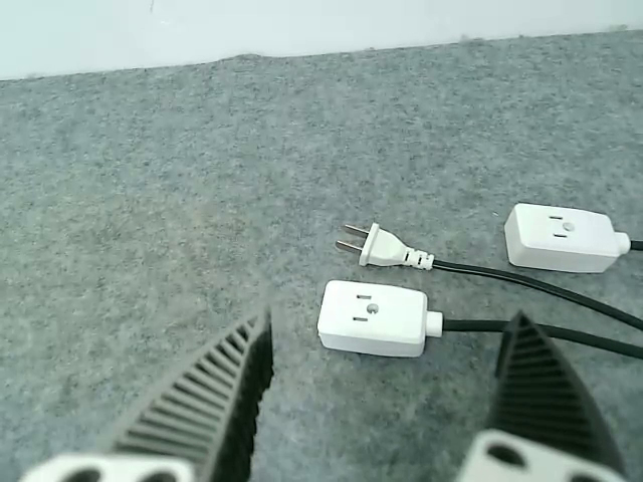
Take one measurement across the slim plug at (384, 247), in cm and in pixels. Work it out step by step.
Real span ~ 2.0 cm
Edge pixels: (383, 266), (386, 231)
Span in the image = sqrt((386 - 383)**2 + (266 - 231)**2) = 35 px
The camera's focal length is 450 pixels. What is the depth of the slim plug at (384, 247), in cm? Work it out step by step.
Distance from the camera = focal length * real span / span in the image = 450 * 2.0 / 35 = 25.7 cm
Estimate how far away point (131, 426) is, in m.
0.083
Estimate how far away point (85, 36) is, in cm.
39.3
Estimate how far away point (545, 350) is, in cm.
10.1
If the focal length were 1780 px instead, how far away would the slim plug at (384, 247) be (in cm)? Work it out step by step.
Distance from the camera = focal length * real span / span in the image = 1780 * 2.0 / 35 = 101.7 cm
